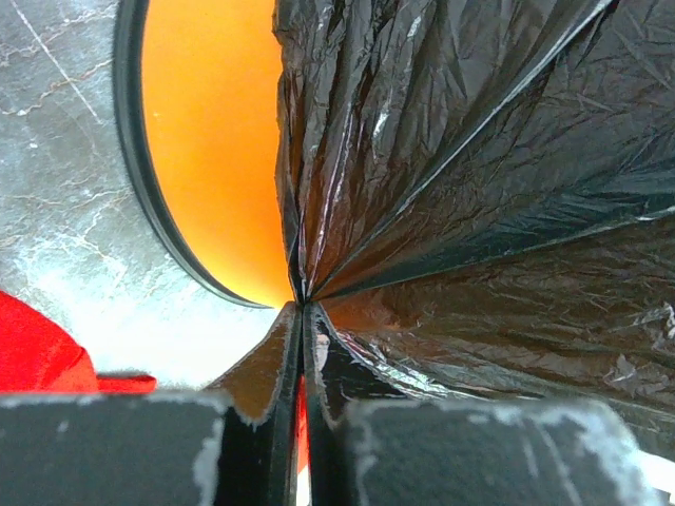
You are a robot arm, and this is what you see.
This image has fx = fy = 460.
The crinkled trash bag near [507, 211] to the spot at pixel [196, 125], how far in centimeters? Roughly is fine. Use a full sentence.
The vector from the crinkled trash bag near [507, 211] to the spot at pixel [196, 125] has a length of 14 centimetres.
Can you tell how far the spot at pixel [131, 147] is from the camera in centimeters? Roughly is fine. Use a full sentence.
From the lens, the spot at pixel [131, 147] is about 19 centimetres away.
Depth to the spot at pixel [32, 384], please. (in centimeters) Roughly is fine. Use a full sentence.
The spot at pixel [32, 384] is at a depth of 15 centimetres.
